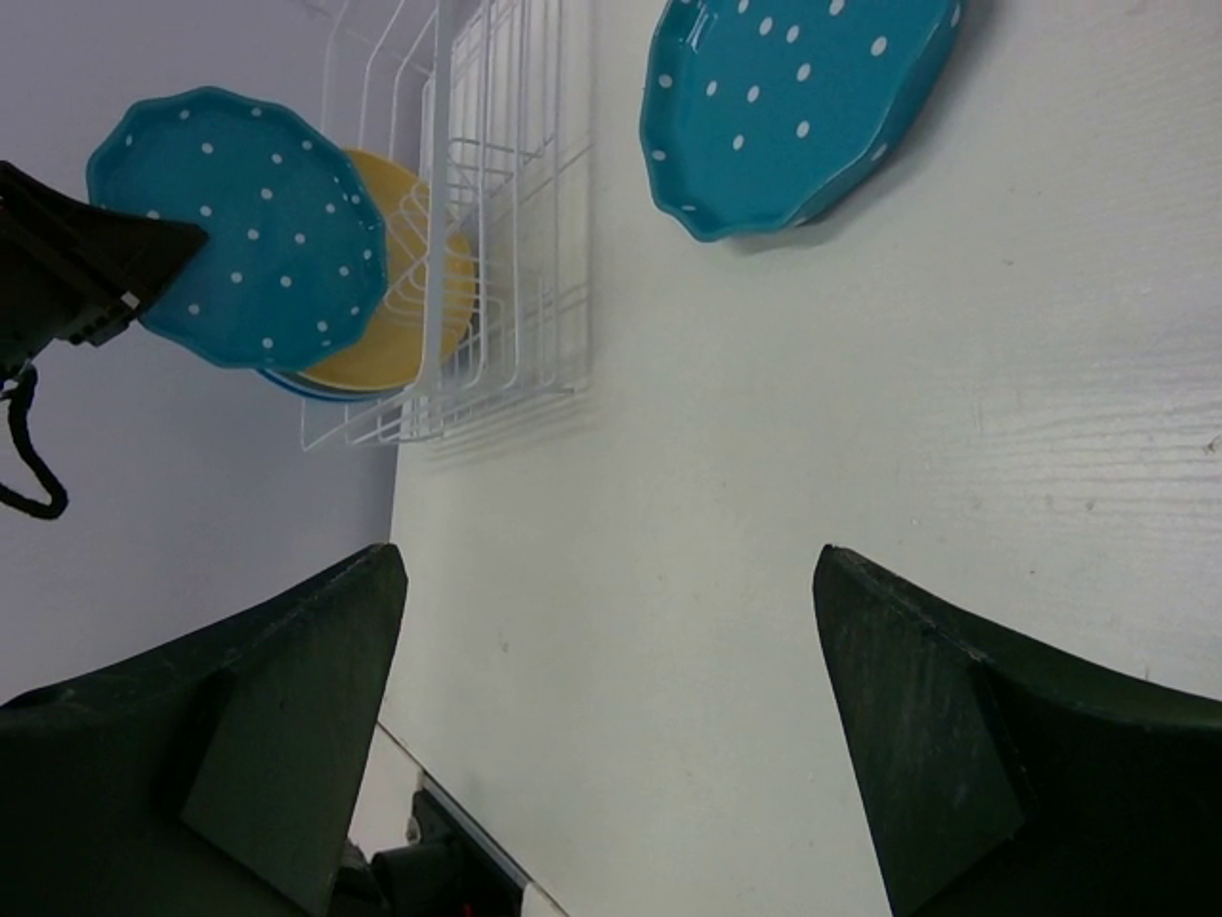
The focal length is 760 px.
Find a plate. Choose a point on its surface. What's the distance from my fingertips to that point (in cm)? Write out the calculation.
Where the fingertips would meet: at (604, 561), depth ≈ 14.9 cm
Plate: at (287, 285), depth ≈ 52.8 cm
Ahead = object depth − fingertip depth = 52.8 − 14.9 = 37.9 cm
Right of the fingertips ≈ -22.4 cm
Down from the fingertips ≈ -14.1 cm
Total distance = √(ahead² + right² + down²) = √(37.9² + (-22.4)² + (-14.1)²) = 46.2 cm
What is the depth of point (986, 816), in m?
0.079
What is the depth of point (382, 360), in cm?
59.9
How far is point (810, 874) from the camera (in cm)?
30.9
